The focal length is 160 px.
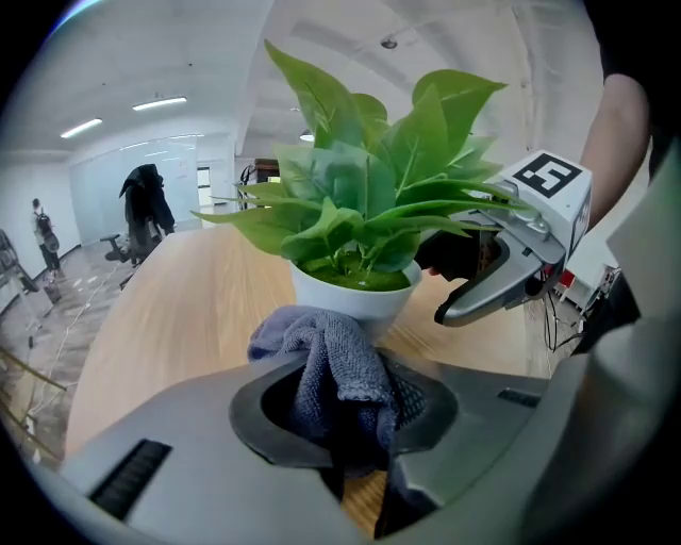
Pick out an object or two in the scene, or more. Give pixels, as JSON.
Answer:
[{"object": "cloth", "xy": [335, 357]}]

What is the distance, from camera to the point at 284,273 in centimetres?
30.9

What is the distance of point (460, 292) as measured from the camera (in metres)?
0.103

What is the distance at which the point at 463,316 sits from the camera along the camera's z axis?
9.6 cm
